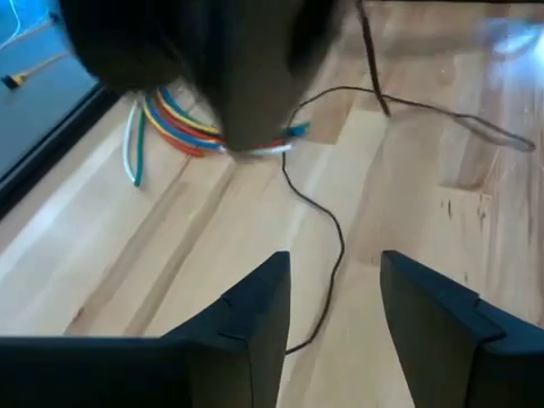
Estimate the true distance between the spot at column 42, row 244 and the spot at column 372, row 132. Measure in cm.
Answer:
30.5 centimetres
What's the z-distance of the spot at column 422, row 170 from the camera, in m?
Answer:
0.292 metres
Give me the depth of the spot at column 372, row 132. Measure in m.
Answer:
0.330 metres
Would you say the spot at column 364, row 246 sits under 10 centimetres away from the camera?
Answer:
nope
